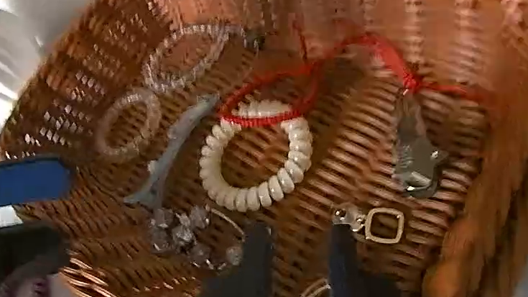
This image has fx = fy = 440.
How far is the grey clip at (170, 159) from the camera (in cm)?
23.2
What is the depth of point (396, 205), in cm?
17.1
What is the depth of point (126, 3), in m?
0.29
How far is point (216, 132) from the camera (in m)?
0.21
